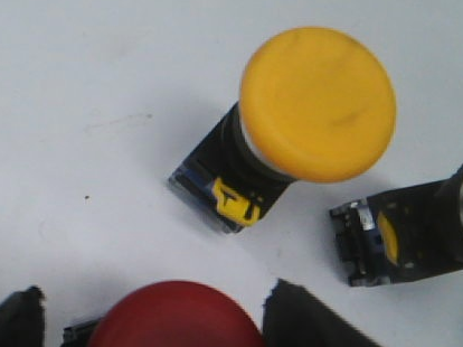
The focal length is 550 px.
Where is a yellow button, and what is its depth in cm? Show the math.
Pixel: (317, 99)
Edge pixels: (239, 104), (395, 104)
Size in pixels = 395 − 239 = 156 px
Real size ≈ 3.8 cm
Distance = focal length × real size ÷ size in pixels = 550 × 3.8 ÷ 156 = 13.4 cm
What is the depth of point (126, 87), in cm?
19.9
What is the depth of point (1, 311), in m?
0.103
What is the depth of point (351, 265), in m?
0.199
